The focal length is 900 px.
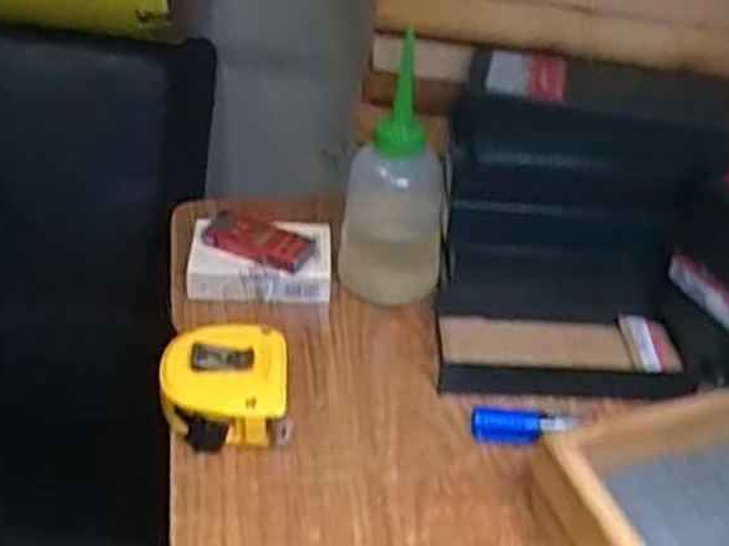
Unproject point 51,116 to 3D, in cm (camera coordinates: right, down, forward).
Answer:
(-28.8, -14.4, 83.0)

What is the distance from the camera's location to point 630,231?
531mm

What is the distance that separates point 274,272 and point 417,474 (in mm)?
163

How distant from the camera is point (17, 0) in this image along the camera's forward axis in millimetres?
722

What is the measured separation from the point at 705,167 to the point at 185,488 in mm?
330

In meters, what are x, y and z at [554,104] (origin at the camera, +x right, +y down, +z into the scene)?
(0.102, -0.091, 0.483)

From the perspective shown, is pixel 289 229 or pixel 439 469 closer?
pixel 439 469

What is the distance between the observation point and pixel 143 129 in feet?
2.69

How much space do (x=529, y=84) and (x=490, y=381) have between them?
0.17 metres

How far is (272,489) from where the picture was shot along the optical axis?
0.46 m

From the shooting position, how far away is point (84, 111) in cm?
81.6

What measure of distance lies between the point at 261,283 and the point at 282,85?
1.071 ft

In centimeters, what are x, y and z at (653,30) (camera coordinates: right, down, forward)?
(17.0, -14.2, 52.8)

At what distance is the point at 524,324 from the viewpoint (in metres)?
0.56

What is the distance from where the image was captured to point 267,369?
0.48 m

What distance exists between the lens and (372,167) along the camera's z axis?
54.1 centimetres

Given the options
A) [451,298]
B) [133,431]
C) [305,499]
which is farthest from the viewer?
[133,431]

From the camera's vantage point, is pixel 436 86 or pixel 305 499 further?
pixel 436 86

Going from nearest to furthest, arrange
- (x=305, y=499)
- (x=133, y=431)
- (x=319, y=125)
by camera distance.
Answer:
1. (x=305, y=499)
2. (x=319, y=125)
3. (x=133, y=431)

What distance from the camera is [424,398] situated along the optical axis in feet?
1.68

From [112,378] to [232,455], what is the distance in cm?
51.3

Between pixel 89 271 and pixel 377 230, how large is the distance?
1.323 feet

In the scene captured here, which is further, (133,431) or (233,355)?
(133,431)
